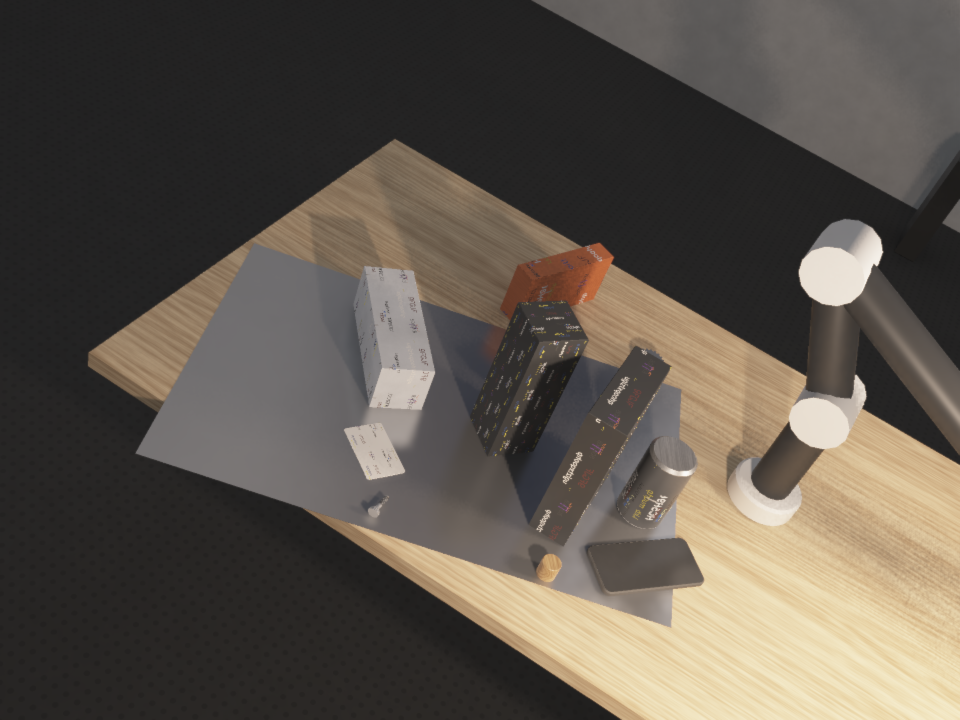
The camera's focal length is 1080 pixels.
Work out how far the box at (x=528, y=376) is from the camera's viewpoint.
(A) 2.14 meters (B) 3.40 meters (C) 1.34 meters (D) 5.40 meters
C

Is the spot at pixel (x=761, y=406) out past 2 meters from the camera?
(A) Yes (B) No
B

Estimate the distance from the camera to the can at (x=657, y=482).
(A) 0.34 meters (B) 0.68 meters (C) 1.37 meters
C

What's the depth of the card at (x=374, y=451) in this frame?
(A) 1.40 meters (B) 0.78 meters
A

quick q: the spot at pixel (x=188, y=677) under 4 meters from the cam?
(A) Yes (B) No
A

